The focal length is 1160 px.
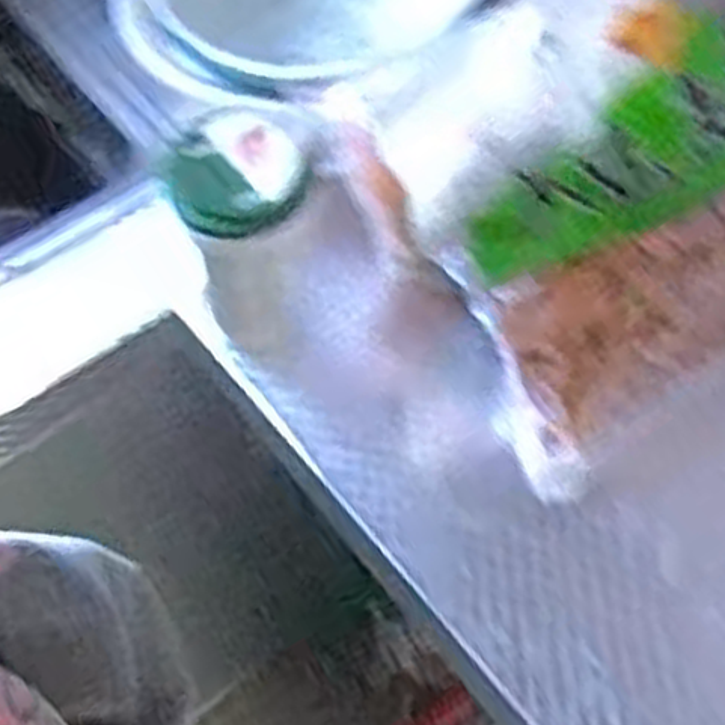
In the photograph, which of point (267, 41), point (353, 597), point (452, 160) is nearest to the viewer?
point (452, 160)

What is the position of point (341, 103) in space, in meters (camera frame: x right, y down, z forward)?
(-0.013, -0.155, 0.679)

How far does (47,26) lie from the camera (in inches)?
35.71

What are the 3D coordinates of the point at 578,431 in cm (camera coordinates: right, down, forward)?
(11.8, 3.6, 66.4)

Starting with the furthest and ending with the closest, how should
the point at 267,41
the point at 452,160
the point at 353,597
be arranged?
the point at 353,597 > the point at 267,41 > the point at 452,160

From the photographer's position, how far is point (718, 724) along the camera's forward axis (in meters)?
0.61

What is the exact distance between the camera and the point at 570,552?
662 mm

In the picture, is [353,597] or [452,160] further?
[353,597]

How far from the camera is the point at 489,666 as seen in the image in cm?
61.2

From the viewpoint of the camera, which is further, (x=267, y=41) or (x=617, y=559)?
(x=267, y=41)

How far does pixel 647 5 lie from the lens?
627 mm

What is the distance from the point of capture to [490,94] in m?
0.60

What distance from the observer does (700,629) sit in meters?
0.64

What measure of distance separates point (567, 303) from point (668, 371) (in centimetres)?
6.7

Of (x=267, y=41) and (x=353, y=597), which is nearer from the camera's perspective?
(x=267, y=41)

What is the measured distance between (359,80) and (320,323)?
0.499 feet

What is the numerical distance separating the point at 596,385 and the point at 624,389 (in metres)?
0.02

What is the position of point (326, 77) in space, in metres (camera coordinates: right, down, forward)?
(-0.022, -0.171, 0.683)

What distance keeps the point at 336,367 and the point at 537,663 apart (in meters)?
0.21

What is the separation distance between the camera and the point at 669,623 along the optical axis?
638mm

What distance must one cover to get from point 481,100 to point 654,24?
0.12 m

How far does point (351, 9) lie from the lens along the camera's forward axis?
2.805 ft

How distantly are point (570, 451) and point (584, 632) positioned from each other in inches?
3.76
